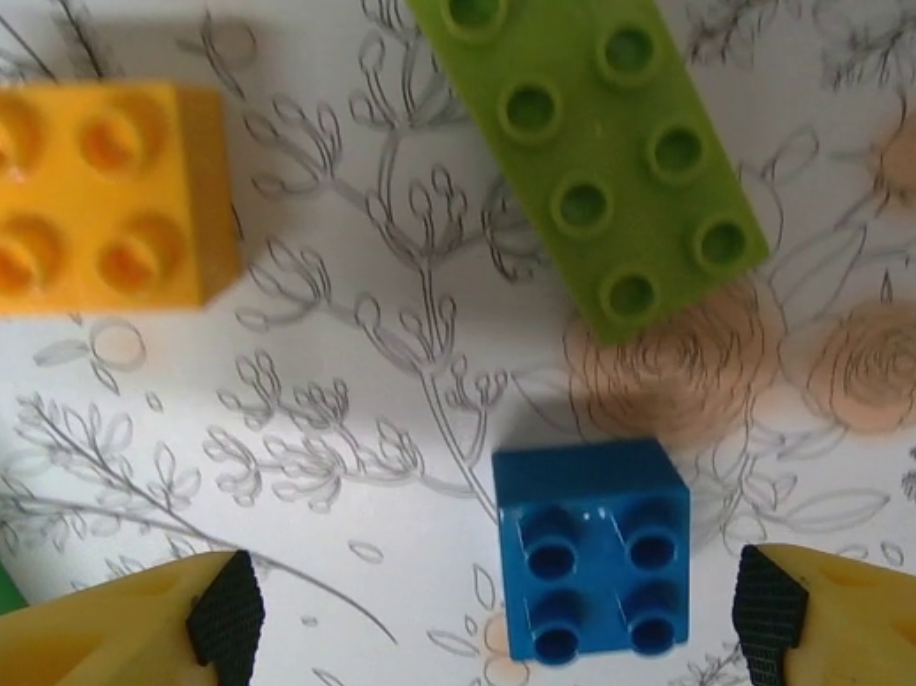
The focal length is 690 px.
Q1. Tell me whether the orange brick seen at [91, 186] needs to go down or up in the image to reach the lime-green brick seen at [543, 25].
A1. up

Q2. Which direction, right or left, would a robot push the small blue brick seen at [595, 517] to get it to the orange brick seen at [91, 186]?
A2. left

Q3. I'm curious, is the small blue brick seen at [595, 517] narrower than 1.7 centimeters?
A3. no

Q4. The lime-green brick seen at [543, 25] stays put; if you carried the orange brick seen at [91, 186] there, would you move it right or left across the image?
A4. right

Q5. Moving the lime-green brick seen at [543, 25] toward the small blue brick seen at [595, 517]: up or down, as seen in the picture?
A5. down

